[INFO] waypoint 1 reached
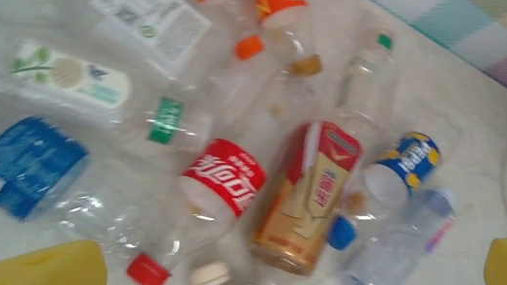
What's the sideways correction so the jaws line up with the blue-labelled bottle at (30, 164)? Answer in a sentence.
Lining my fingers up with the blue-labelled bottle at (30, 164) takes a sideways move of 6.7 inches left.
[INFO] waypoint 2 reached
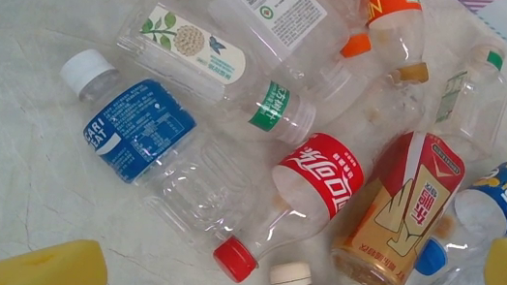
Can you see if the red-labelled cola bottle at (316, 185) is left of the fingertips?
No.
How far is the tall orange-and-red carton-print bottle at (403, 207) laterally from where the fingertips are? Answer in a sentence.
The left-right offset of the tall orange-and-red carton-print bottle at (403, 207) with respect to the end effector is 3.6 inches right.
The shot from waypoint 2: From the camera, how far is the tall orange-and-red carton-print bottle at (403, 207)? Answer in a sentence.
The camera sees the tall orange-and-red carton-print bottle at (403, 207) at a depth of 12.2 inches.
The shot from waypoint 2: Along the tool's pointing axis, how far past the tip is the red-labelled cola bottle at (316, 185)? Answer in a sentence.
Moving straight along its axis, the tool tip reaches the level of the red-labelled cola bottle at (316, 185) after 6.5 inches.
